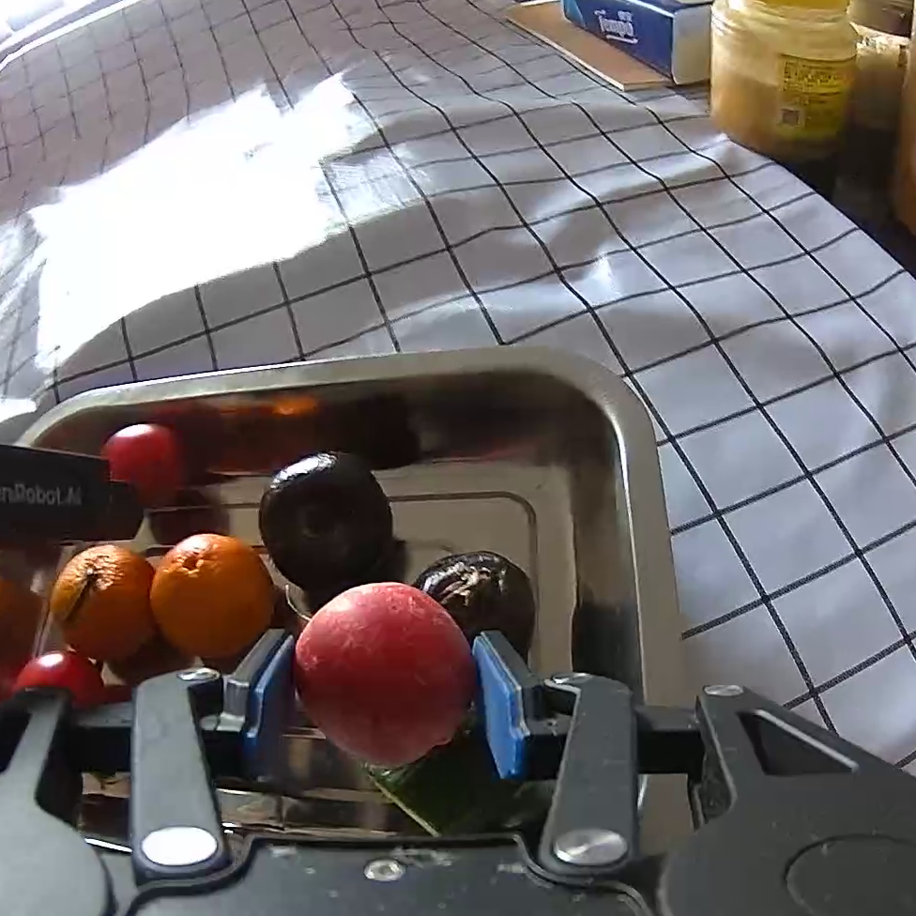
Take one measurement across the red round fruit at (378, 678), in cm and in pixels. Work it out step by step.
Actual size ≈ 3.1 cm
Endpoints: (317, 725), (453, 621)
Size in the image = √((453 − 317)² + (725 − 621)²) = 171 px
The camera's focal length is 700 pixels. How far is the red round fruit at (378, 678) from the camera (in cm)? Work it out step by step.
Depth = focal length × actual size ÷ size in the image = 700 × 3.1 ÷ 171 = 12.7 cm
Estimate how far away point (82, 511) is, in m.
0.156
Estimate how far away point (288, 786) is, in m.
0.199
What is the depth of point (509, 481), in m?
0.238
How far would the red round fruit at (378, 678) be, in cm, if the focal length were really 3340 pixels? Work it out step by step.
Depth = focal length × actual size ÷ size in the image = 3340 × 3.1 ÷ 171 = 60.5 cm
